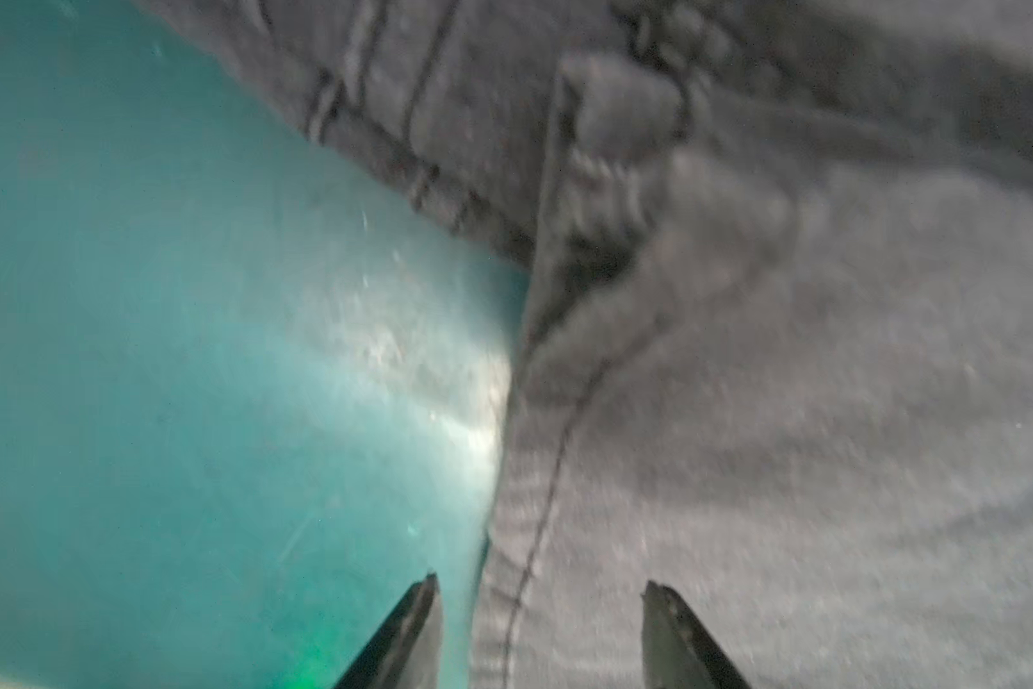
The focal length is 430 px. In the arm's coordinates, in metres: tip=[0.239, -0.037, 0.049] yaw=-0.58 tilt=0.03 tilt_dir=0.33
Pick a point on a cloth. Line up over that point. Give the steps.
Cloth: pixel (928, 500)
Going straight down, the gripper lands at: (544, 487)
Error right in the picture ≈ 0.101 m
Error up in the picture ≈ 0.008 m (measured parallel to the ground, though from here the point appears below the landing spot)
Picture right, in the arm's axes = (cos(yaw), sin(yaw)) = (cos(-0.58), sin(-0.58)) = (0.836, -0.548)
Picture up, in the arm's axes = (-sin(yaw), cos(yaw)) = (0.548, 0.836)
Move = error right × picture right + error up × picture up = 0.101 × (0.836, -0.548) + 0.008 × (0.548, 0.836) = (0.089, -0.049) m
Target = tip + move = (0.239, -0.037) + (0.089, -0.049) = (0.328, -0.086) m
Length of the move = √(0.089² + (-0.049)²) = 0.102 m
Lined up before the move (within 0.02 m)? 0.102 ≥ 0.02, so no
